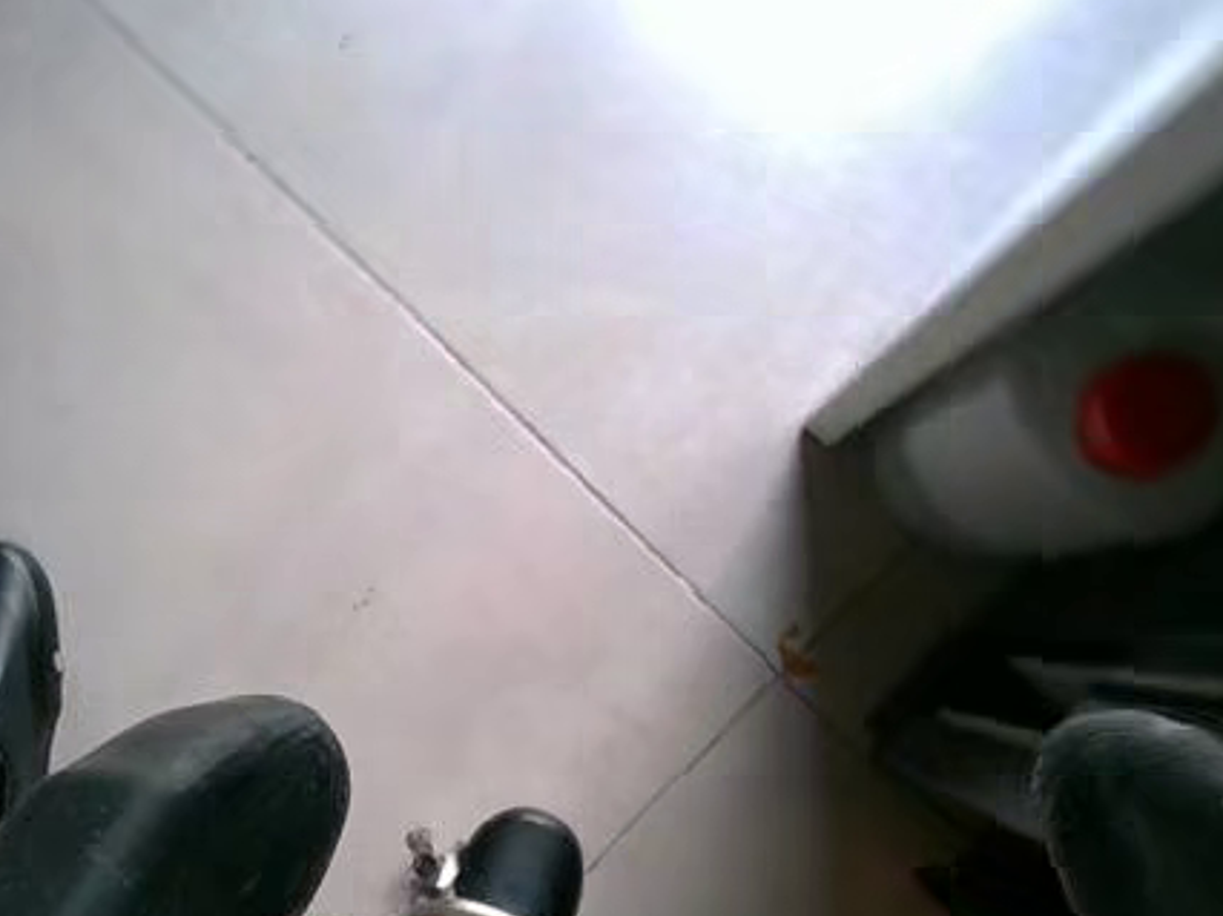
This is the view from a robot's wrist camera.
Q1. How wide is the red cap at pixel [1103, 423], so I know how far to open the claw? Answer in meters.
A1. Around 0.045 meters

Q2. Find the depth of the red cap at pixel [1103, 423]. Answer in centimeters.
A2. Around 39.7 centimeters

